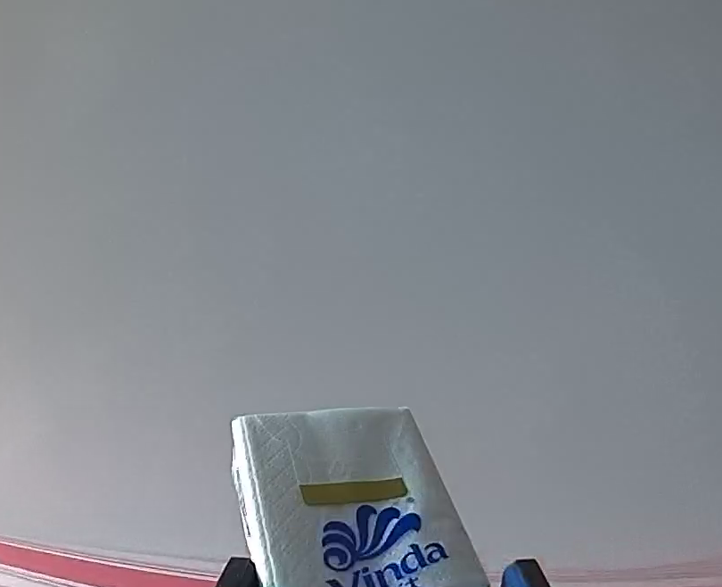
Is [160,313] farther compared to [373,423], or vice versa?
[160,313]

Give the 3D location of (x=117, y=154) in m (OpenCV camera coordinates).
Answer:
(-0.256, -0.160, 0.540)

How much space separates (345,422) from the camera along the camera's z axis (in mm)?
133

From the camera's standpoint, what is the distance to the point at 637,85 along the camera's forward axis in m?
0.46

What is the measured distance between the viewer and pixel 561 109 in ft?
1.55

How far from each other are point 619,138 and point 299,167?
0.30 m

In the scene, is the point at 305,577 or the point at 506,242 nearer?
the point at 305,577

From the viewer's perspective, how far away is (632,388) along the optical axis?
0.44 metres

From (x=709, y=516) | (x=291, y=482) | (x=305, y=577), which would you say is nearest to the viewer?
(x=305, y=577)

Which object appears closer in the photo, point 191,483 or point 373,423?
point 373,423

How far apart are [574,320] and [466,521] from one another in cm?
20.5

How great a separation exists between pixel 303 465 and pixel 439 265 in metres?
0.37

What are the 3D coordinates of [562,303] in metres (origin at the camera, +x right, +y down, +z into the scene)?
(0.175, 0.004, 0.460)

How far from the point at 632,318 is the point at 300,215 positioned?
1.017 feet

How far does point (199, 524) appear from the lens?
0.50m

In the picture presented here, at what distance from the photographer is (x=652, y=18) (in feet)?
1.52

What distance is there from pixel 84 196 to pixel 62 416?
0.24 metres

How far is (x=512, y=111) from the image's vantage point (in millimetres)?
479

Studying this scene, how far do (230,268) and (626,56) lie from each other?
436 mm

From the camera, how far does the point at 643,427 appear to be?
1.440 ft

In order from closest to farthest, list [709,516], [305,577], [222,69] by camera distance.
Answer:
[305,577] < [709,516] < [222,69]

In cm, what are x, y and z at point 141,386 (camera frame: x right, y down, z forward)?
(-22.1, 8.5, 51.7)

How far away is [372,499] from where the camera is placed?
11.4cm
